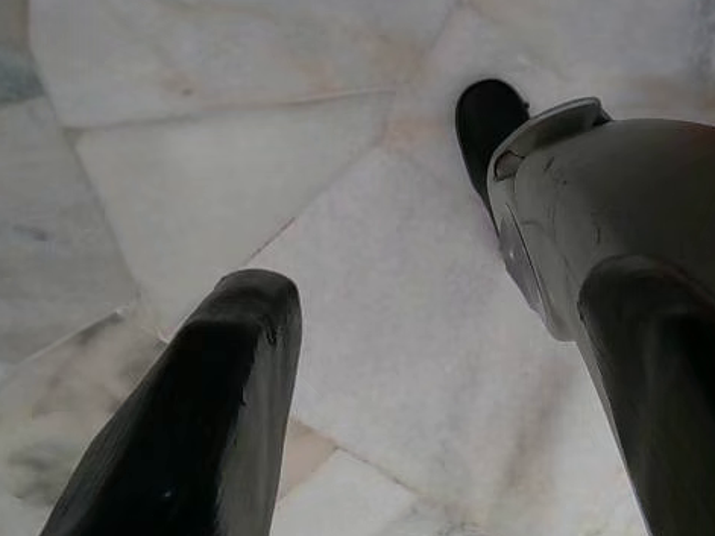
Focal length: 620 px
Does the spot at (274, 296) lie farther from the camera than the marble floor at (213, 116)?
no
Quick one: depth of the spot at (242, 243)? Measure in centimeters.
64.9 cm
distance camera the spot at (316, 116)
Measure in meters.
0.603 m
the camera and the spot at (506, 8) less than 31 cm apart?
no
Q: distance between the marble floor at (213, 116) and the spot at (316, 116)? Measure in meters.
0.103 m
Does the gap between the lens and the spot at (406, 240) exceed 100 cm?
no
